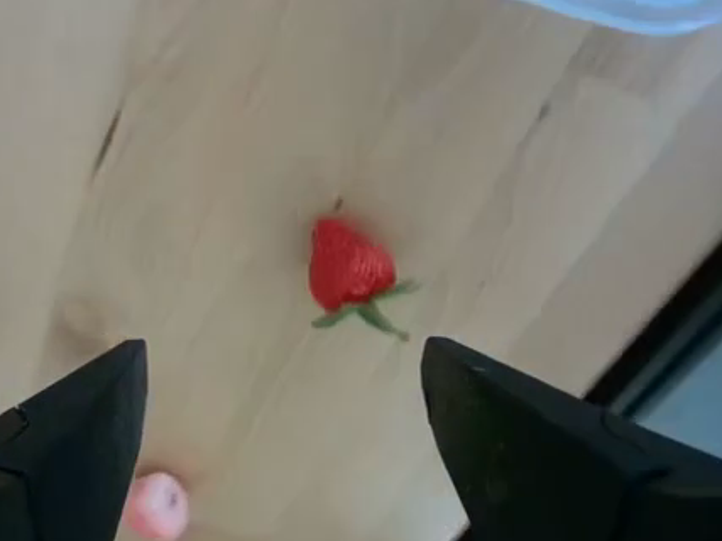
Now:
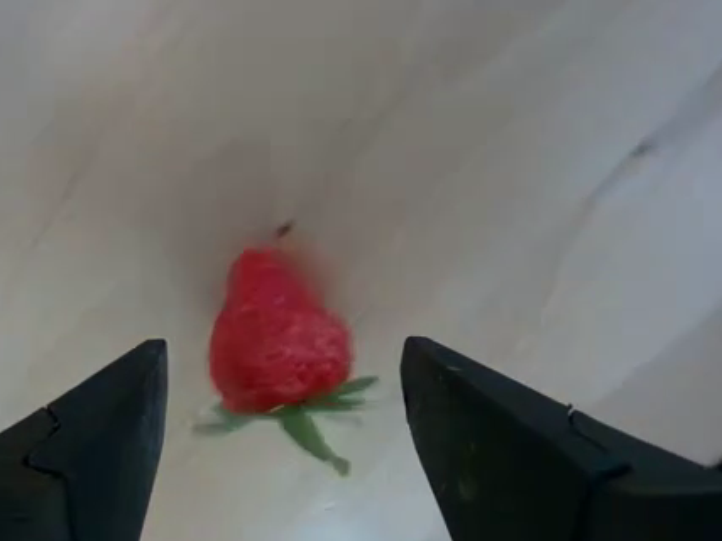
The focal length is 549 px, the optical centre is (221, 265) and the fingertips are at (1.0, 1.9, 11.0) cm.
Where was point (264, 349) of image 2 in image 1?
[339, 269]
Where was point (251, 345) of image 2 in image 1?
[331, 269]
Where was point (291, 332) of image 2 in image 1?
[355, 260]
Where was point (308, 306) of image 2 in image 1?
[361, 241]
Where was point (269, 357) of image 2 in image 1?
[345, 276]
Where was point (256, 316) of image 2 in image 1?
[332, 256]
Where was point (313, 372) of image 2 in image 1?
[373, 279]
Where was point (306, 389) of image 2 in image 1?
[370, 289]
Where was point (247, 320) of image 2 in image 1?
[326, 256]
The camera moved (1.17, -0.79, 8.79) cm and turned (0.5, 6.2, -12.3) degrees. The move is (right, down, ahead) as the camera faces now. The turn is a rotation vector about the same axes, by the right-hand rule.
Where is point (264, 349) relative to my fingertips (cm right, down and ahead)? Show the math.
Same point in image 1: (339, 269)
Lens distortion: small
With the camera's turn undone = (339, 269) rotated by (-0.5, -6.2, 12.3) degrees = (275, 292)
Disparity in y = 292 - 349 = -57 px
Pixels from centre = 292 - 265 = 27 px
Depth = (focal length × move down - pixels from centre × move ahead) / disparity = (549 × (-0.79) - 27 × 8.79) / (-57) = (-433.71 - 237.33) / (-57) = -671.04 / (-57) = 11.8 cm
Right of the camera = (x - centre x) × depth / focal length = (264 - 221) × 11.8 / 549 = 0.9 cm
Down from the camera = (y - centre y) × depth / focal length = (349 - 265) × 11.8 / 549 = 1.8 cm
From the fingertips = (right, down, depth) - fingertips = (0.9, 1.8, 11.8) - (1.0, 1.9, 11.0) = (-0.1, -0.1, 0.8) cm
Would closing now pinch that exact spot? maybe
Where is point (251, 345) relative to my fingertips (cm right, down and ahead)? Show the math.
Same point in image 1: (331, 269)
Lens distortion: small
With the camera's turn undone = (331, 269) rotated by (-0.5, -6.2, 12.3) degrees = (267, 290)
Disparity in y = 290 - 345 = -55 px
Pixels from centre = 290 - 265 = 25 px
Depth = (focal length × move down - pixels from centre × move ahead) / disparity = (549 × (-0.79) - 25 × 8.79) / (-55) = (-433.71 - 219.75) / (-55) = -653.46 / (-55) = 11.9 cm
Right of the camera = (x - centre x) × depth / focal length = (251 - 221) × 11.9 / 549 = 0.7 cm
Down from the camera = (y - centre y) × depth / focal length = (345 - 265) × 11.9 / 549 = 1.7 cm
From the fingertips = (right, down, depth) - fingertips = (0.7, 1.7, 11.9) - (1.0, 1.9, 11.0) = (-0.3, -0.2, 0.9) cm
Would closing now pinch that exact spot? maybe
